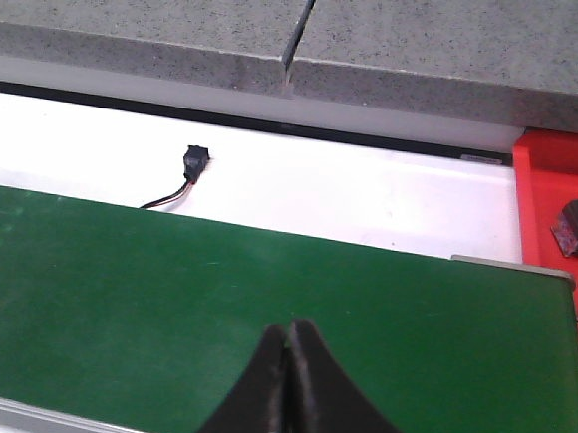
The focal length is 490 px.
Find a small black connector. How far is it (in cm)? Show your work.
Position in the image: (197, 156)
Edge pixels: (187, 178), (201, 147)
Apparent size = sqrt((201 - 187)**2 + (178 - 147)**2) = 34 px
Actual size ~ 3.5 cm
Depth = focal length * actual size / apparent size = 490 * 3.5 / 34 = 50.4 cm
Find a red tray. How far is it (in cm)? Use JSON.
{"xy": [553, 161], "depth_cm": 45.4}
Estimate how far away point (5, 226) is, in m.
0.35
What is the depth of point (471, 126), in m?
0.45
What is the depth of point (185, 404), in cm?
27.3
